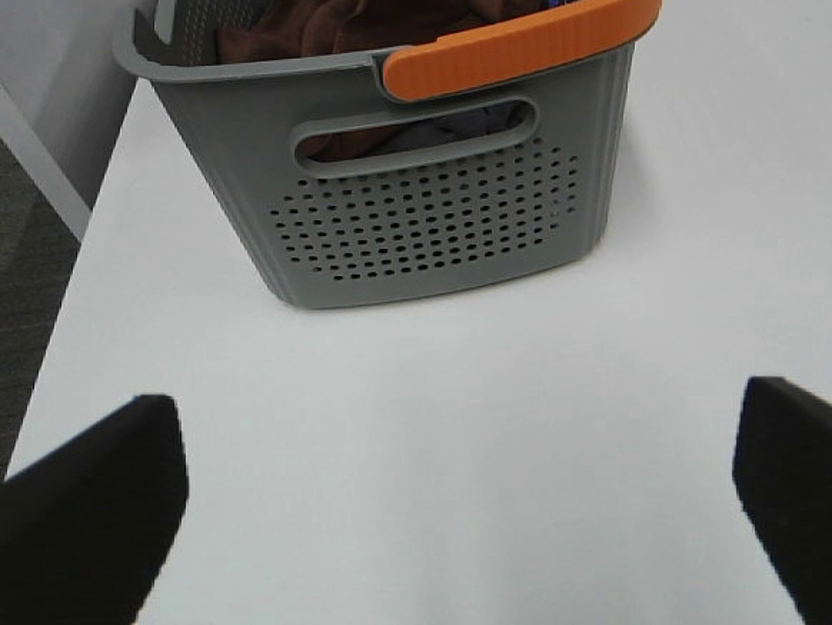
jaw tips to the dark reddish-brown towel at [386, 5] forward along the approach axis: 40.5 centimetres
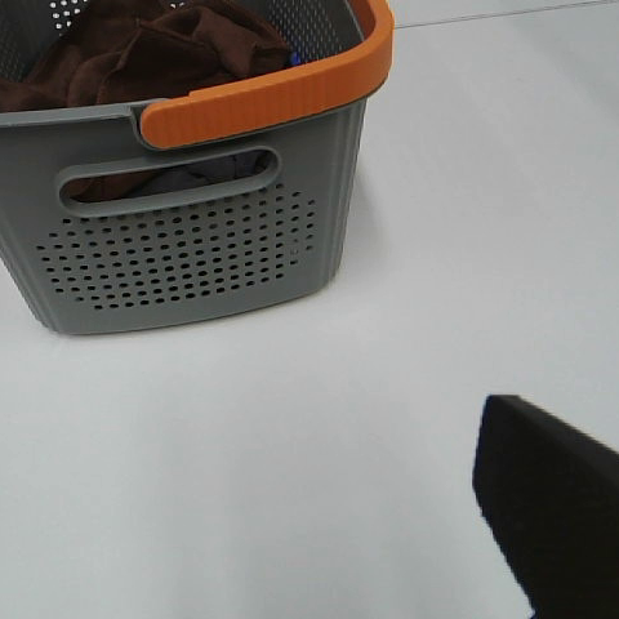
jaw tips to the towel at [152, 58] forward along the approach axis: 40.5 centimetres
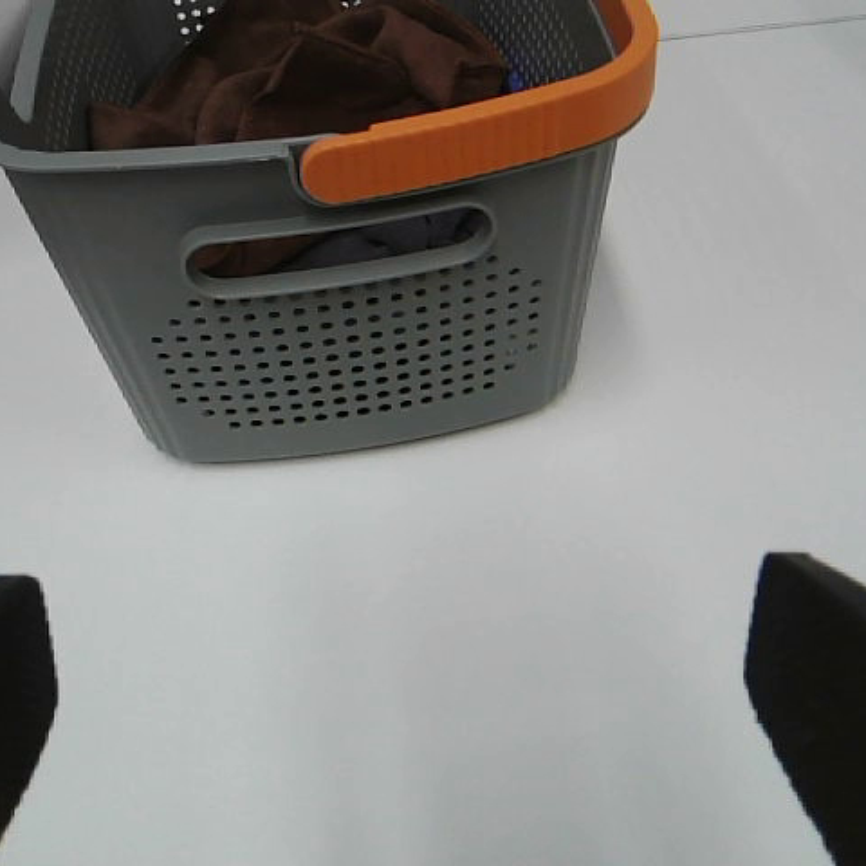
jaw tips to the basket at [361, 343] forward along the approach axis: 26.6 centimetres
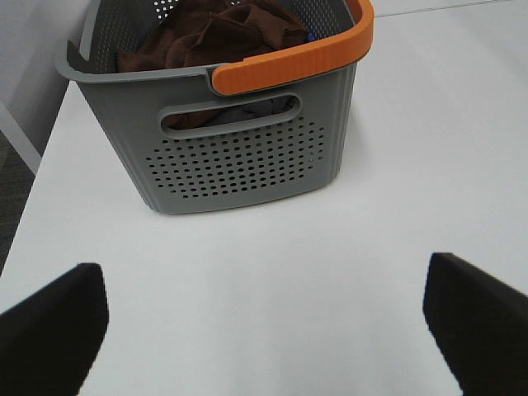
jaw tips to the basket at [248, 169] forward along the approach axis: 27.7 centimetres
